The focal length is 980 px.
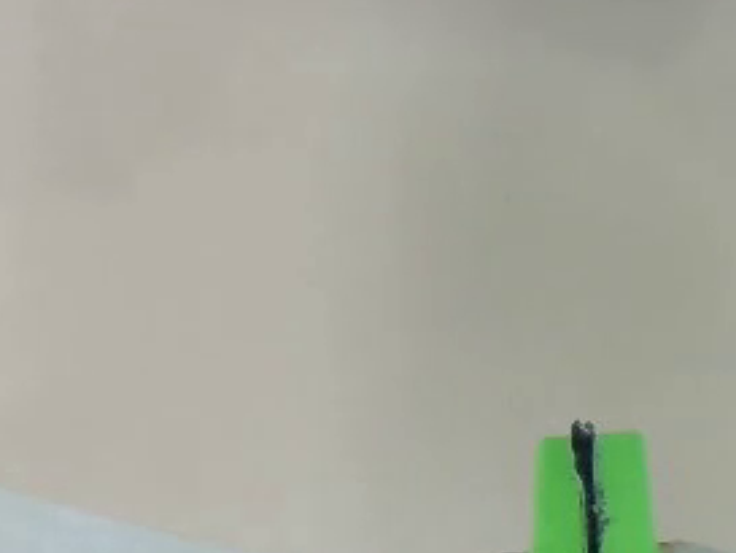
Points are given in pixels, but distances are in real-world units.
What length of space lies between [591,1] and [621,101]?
39mm

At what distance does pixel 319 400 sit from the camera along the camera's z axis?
423mm

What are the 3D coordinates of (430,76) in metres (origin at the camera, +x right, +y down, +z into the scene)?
(0.022, -0.074, 0.356)

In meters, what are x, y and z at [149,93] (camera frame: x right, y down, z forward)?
(-0.088, -0.072, 0.380)

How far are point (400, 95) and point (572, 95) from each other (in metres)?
0.064

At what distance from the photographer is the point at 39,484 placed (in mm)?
480

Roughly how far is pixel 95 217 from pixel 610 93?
21.9 centimetres

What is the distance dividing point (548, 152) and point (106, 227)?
0.188 meters

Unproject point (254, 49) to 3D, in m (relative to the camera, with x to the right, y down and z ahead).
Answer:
(-0.044, -0.085, 0.364)

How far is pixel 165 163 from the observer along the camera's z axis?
39.0cm

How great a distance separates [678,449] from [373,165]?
0.584 feet

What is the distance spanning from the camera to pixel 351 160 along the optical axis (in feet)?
1.230

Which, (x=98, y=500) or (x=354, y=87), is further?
(x=98, y=500)

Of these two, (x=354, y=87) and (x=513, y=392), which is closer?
(x=354, y=87)

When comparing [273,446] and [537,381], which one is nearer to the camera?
[537,381]

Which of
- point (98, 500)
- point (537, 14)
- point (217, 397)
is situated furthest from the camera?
point (98, 500)

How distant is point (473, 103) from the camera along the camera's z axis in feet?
1.171

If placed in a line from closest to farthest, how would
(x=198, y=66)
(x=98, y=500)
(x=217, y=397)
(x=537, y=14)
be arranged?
(x=537, y=14)
(x=198, y=66)
(x=217, y=397)
(x=98, y=500)

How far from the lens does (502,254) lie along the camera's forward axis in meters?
0.379

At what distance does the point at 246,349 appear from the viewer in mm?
419

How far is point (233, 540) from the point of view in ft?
1.540

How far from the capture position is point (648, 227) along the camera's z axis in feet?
1.194

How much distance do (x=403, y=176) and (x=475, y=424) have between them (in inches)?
4.50
